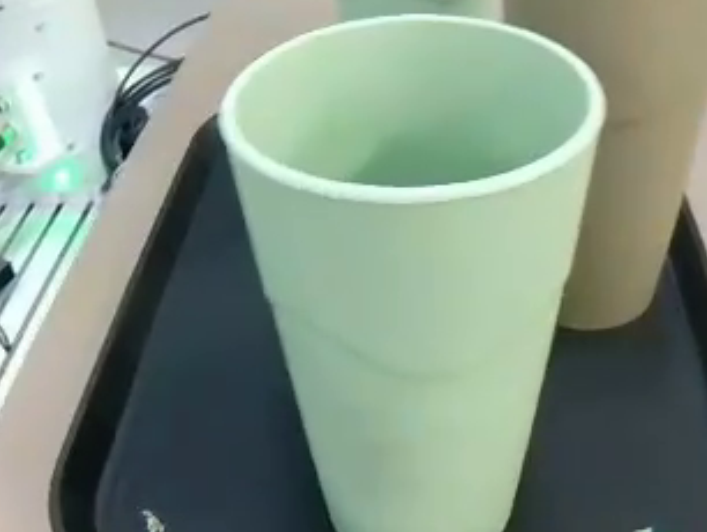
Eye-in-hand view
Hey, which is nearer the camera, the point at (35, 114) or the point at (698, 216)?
The closer one is the point at (698, 216).

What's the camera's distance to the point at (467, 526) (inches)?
I'd say 9.7 inches.

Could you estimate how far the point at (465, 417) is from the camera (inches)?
Roughly 8.1 inches from the viewpoint.

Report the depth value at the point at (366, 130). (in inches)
Around 9.1 inches.

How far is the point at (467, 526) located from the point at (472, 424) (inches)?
Close to 2.2 inches.

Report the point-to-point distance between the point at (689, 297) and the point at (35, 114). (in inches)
I get 23.1 inches.

